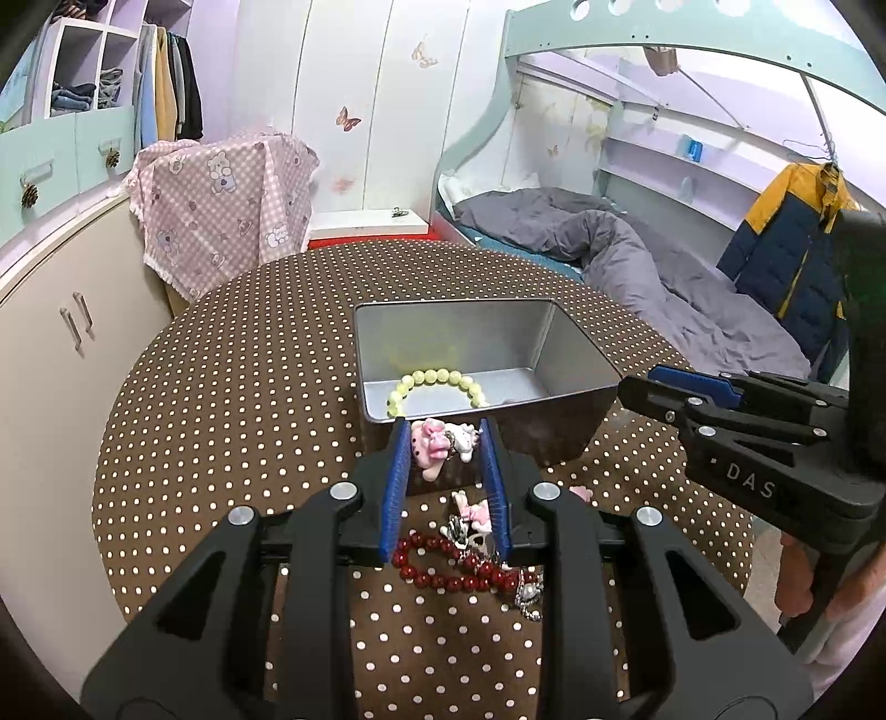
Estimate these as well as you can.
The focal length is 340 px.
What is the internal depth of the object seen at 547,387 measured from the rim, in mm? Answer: 61 mm.
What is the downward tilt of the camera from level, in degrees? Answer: 40 deg.
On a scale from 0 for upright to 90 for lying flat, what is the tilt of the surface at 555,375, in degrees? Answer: 2 deg.
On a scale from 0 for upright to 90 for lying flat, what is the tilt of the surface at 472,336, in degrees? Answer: 2 deg.
